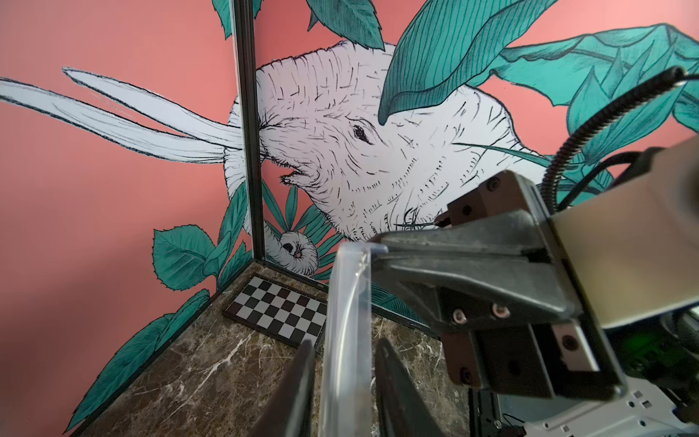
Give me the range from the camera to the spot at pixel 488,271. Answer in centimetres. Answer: The depth is 9.9 cm.
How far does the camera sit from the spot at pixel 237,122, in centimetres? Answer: 66.2 cm, roughly.
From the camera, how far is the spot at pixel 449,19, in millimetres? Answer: 434 mm or so.
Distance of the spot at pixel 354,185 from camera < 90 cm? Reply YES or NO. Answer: YES
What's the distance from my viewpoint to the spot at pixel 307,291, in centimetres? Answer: Approximately 77.3 cm.
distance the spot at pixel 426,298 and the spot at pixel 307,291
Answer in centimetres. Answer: Somewhere around 69.4 cm.
